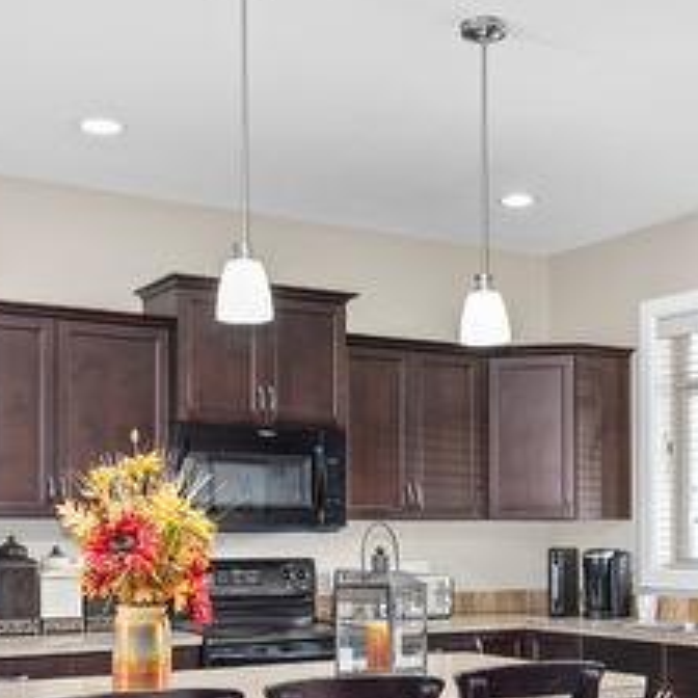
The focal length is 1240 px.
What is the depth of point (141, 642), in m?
3.021
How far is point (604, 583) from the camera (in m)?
5.918
